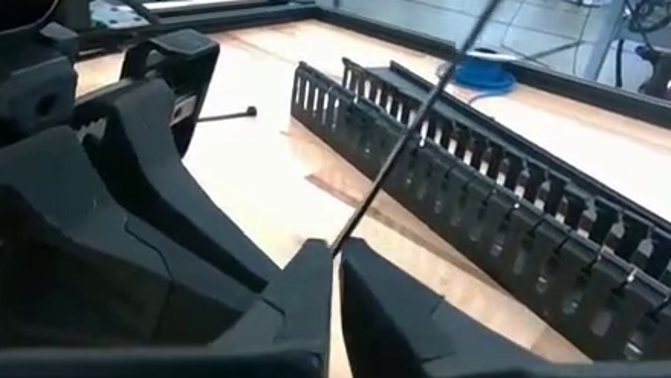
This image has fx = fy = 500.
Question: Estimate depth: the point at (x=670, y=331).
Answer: Roughly 0.201 m.

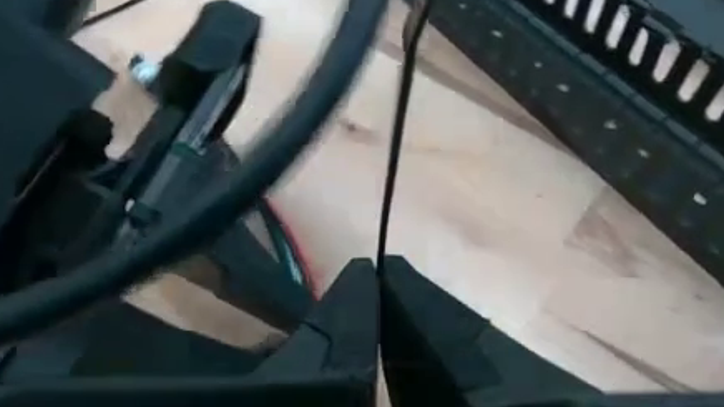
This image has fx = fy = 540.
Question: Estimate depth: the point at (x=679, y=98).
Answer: Roughly 0.252 m.

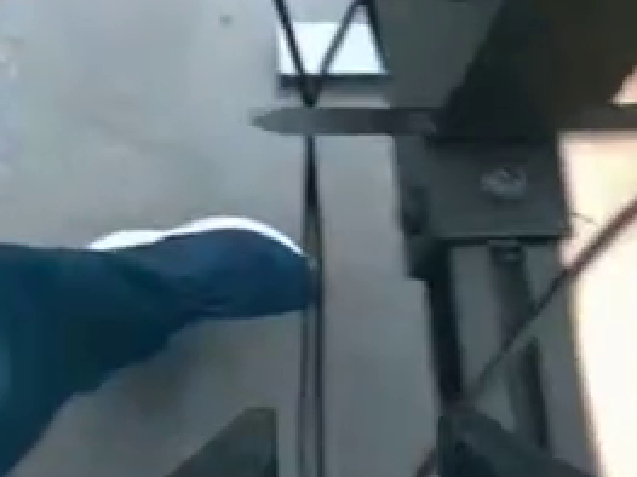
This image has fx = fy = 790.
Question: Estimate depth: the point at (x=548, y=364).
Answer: Roughly 0.130 m.

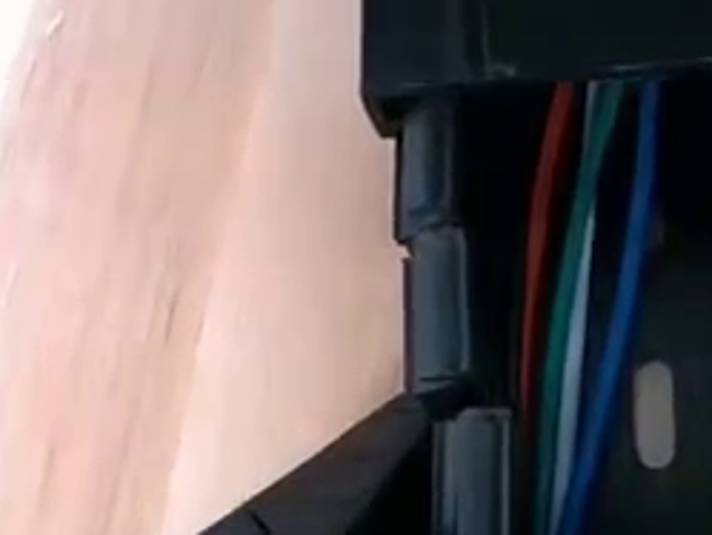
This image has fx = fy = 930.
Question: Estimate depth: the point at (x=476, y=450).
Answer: Roughly 0.083 m.

